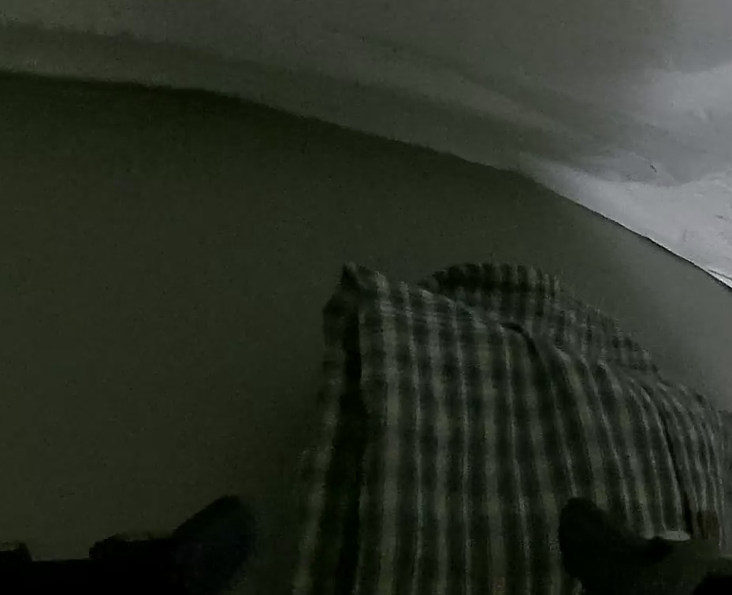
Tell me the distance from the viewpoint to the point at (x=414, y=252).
around 358 mm
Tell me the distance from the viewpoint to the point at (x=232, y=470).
around 216 mm
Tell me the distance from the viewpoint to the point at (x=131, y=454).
around 206 mm
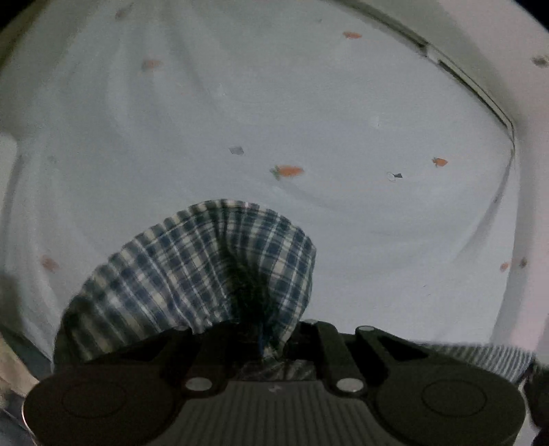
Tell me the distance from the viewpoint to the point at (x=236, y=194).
around 411 mm
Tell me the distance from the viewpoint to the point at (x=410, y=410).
around 45 mm
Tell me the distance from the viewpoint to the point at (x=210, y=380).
around 62 mm
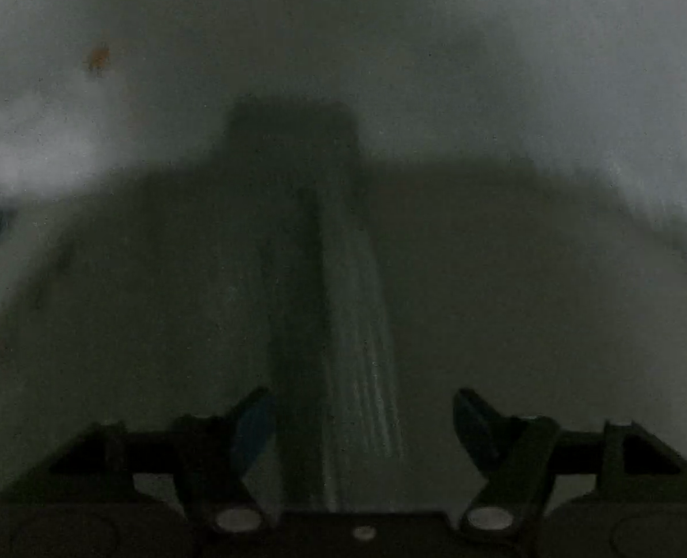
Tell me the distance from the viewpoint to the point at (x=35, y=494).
around 53 mm
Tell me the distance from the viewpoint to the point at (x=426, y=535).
around 52 mm
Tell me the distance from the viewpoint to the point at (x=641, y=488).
around 55 mm
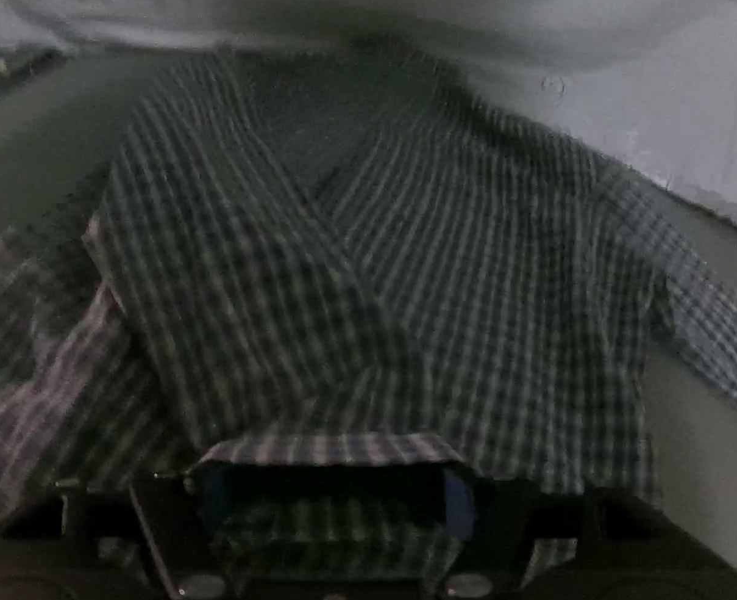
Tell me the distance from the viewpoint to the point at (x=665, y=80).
around 379 mm
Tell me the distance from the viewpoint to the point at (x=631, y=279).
around 278 mm
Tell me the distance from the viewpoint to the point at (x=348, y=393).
around 192 mm
